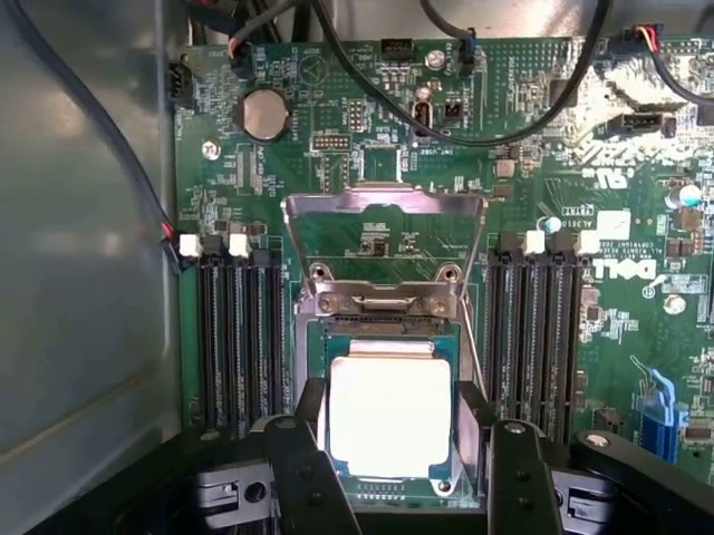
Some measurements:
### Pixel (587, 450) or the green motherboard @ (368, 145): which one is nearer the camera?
pixel (587, 450)

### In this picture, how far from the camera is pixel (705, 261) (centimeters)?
18.1

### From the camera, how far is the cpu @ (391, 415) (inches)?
5.6

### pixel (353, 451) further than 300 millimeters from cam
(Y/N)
N

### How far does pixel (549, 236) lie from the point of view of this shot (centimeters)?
17.7

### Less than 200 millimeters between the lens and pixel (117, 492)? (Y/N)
Y

